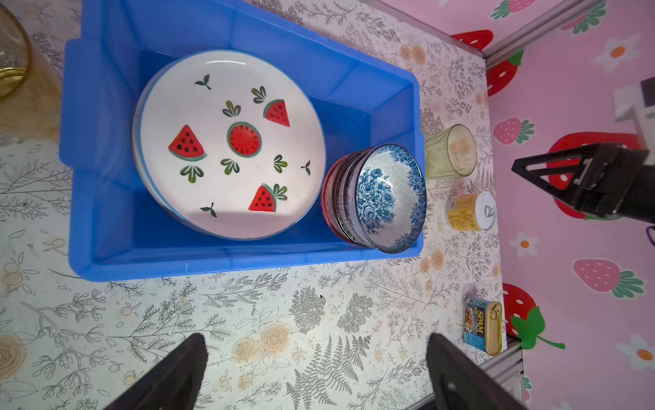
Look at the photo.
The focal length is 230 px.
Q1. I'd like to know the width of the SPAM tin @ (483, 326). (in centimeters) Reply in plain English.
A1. A gripper closing on the SPAM tin @ (483, 326) needs an opening of about 8 cm.

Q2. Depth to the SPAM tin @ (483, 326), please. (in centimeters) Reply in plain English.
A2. The range from the camera to the SPAM tin @ (483, 326) is 47 cm.

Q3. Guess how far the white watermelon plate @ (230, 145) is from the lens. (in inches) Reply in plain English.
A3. From where the picture was taken, the white watermelon plate @ (230, 145) is about 11 in away.

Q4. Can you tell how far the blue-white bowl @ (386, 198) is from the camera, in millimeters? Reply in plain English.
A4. The camera sees the blue-white bowl @ (386, 198) at a depth of 314 mm.

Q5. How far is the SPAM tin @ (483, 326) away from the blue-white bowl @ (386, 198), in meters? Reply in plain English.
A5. The 3D distance between the SPAM tin @ (483, 326) and the blue-white bowl @ (386, 198) comes to 0.38 m.

